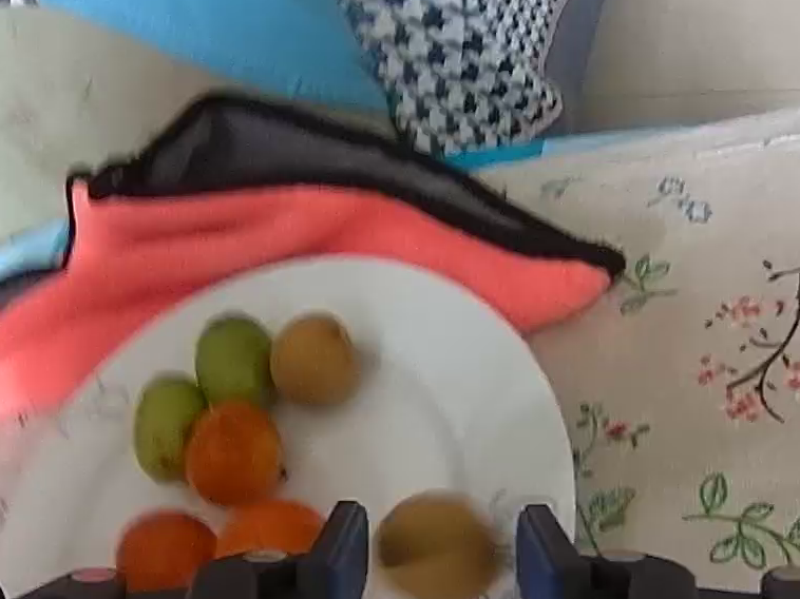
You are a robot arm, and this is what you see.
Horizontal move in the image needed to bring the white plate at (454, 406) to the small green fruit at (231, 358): left.
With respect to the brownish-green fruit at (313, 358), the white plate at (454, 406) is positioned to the right in the frame.
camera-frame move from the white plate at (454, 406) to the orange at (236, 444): 62mm to the left, 11mm down and 2mm back
